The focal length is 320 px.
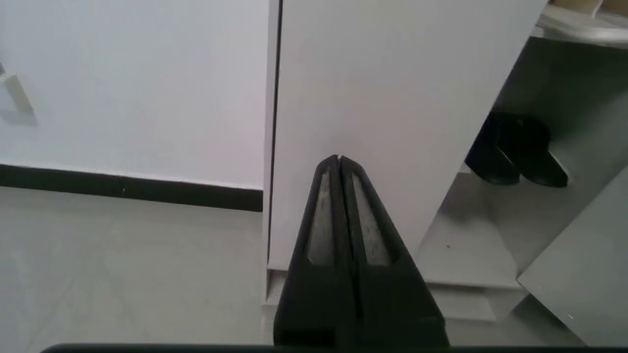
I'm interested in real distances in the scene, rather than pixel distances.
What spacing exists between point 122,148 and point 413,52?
2.024 ft

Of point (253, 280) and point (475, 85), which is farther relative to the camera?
point (253, 280)

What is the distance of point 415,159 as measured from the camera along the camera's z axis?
366mm

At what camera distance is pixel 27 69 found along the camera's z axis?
568mm

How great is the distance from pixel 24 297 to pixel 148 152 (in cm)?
32.6

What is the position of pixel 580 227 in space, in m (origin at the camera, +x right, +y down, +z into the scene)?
(0.375, 0.066, 0.447)

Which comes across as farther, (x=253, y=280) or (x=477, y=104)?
(x=253, y=280)

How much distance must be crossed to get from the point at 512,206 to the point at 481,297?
19.9 cm

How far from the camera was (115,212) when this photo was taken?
71.3cm

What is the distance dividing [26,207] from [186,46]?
1.716 feet

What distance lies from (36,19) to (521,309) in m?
1.027

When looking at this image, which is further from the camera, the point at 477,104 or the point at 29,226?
the point at 29,226

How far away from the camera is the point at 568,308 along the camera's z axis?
487 millimetres

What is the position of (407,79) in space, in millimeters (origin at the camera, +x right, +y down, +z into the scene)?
(90, -95, 304)

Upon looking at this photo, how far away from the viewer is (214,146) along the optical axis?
2.166ft

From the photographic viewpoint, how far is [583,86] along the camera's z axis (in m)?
0.479

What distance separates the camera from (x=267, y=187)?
38.1 cm

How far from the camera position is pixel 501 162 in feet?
1.526

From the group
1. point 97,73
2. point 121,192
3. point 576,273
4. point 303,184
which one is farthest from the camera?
point 121,192

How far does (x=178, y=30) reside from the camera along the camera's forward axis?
52.2 cm

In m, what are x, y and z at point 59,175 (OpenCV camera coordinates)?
(-0.553, -0.013, 0.705)

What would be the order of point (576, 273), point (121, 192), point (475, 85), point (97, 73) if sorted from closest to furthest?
point (475, 85) < point (576, 273) < point (97, 73) < point (121, 192)

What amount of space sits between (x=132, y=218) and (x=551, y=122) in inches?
32.65
